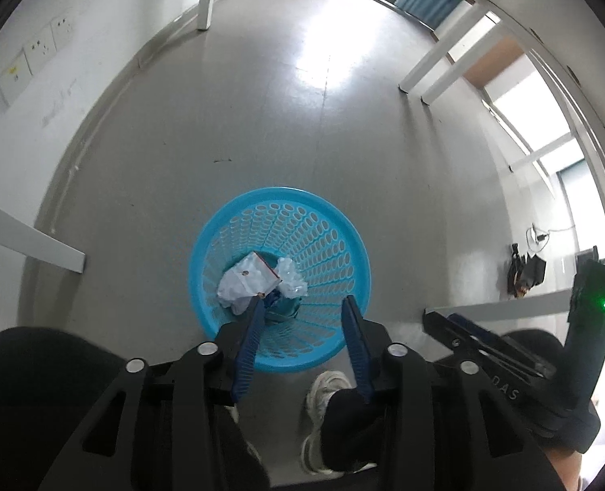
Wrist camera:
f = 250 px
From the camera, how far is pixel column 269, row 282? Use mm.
Roughly 467 millimetres
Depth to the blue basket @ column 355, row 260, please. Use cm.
Roughly 39.2 centimetres
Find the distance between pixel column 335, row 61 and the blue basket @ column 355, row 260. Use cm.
Roughly 98.4 centimetres
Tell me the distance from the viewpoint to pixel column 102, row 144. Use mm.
Roughly 491 millimetres
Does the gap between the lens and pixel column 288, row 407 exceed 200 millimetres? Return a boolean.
True
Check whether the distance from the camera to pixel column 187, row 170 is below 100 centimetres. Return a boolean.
True
